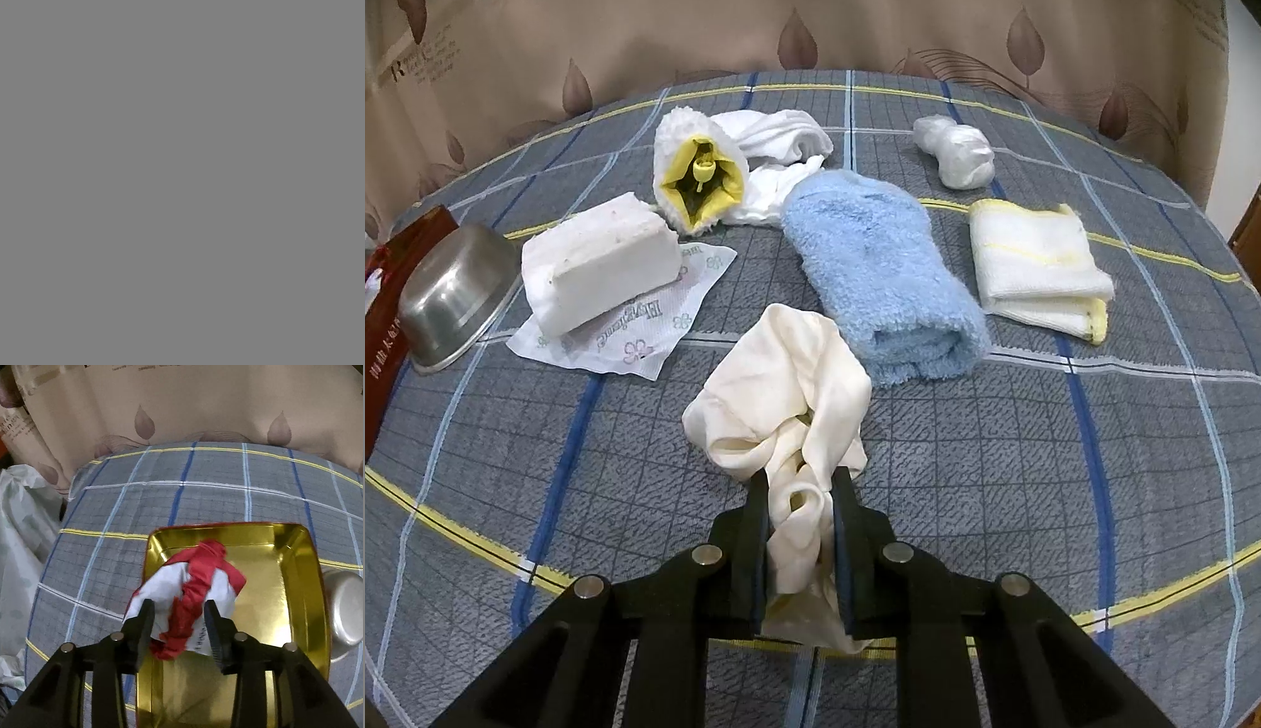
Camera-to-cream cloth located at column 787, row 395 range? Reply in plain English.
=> The camera is 11.0 cm from the cream cloth located at column 787, row 395.
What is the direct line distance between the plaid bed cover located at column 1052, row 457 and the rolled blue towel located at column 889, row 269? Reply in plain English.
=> Straight line: 9.4 cm.
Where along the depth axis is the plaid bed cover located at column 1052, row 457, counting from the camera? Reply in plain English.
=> Approximately 12.3 cm.
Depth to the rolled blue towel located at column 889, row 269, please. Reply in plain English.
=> Its depth is about 13.6 cm.
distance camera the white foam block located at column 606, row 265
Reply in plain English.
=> 13.9 cm or so.
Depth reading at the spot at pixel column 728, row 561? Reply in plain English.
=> Close to 7.5 cm.
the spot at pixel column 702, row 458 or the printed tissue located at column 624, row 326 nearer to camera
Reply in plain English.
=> That's the spot at pixel column 702, row 458.
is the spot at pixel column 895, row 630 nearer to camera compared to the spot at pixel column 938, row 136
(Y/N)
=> Y
